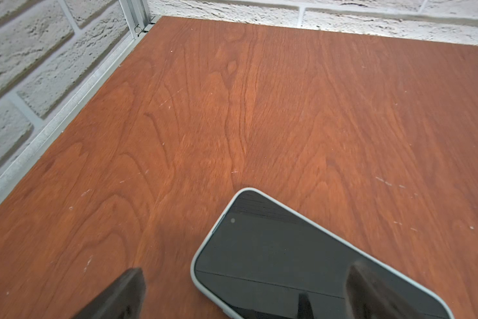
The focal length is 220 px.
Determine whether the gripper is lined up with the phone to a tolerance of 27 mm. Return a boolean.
false
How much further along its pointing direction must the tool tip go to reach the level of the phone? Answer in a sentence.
The forward offset of the phone from the gripper's fingertips along the tool axis is 25 mm.
